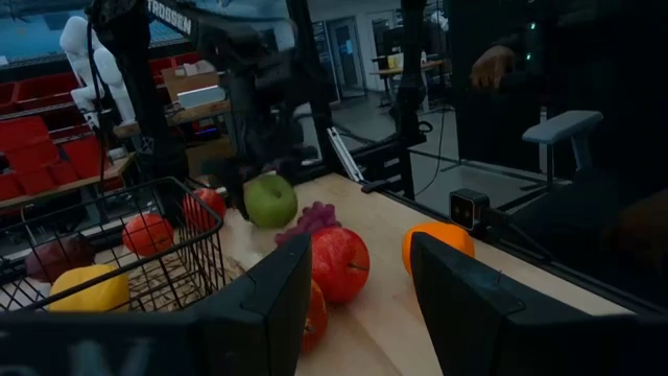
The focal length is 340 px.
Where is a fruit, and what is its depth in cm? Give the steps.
Location: (339, 271)
Edges: (340, 228), (340, 302)
Apparent size = 302 - 228 = 74 px
Physical size ~ 8.0 cm
Depth = focal length * physical size / apparent size = 340 * 8.0 / 74 = 36.8 cm
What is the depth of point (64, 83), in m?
3.517
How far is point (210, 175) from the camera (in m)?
0.483
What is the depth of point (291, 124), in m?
0.475
